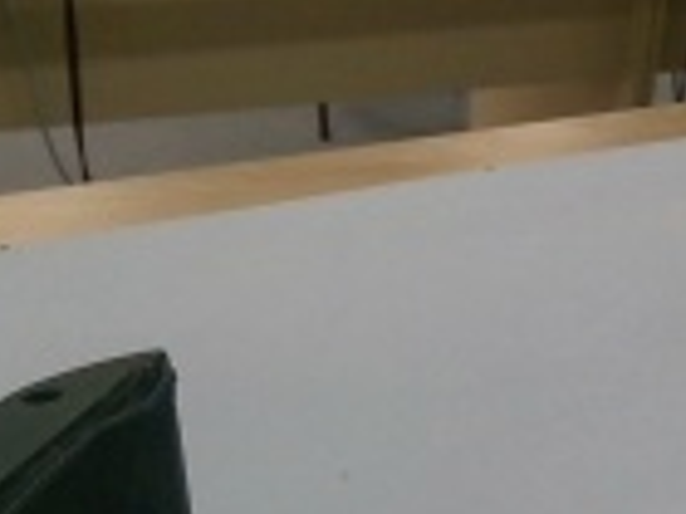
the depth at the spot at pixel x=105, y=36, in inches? 63 in from the camera.
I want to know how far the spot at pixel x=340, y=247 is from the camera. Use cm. 40 cm or so.
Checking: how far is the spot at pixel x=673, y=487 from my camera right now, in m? Roughly 0.27 m.
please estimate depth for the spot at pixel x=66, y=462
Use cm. About 8 cm.
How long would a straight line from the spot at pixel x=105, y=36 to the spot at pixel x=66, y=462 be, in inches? About 63 in.
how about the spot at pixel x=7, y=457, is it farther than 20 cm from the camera No
